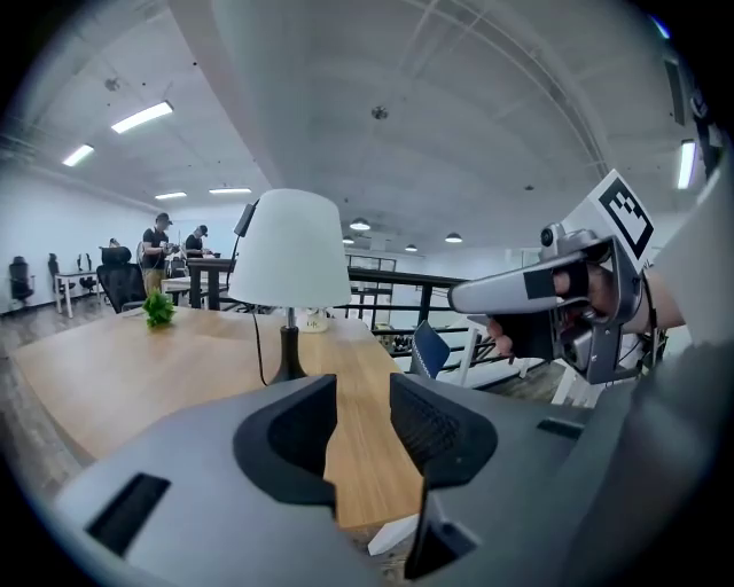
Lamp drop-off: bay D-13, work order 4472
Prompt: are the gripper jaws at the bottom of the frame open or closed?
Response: Open

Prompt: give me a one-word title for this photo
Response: Workspace

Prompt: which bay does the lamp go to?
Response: The lamp goes to bay D-13.

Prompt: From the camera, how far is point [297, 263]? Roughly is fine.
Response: 23 centimetres

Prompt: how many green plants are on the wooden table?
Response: Just one

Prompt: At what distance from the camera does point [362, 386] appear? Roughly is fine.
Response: 37 centimetres

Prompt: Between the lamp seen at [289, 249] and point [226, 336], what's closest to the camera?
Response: The lamp seen at [289, 249]

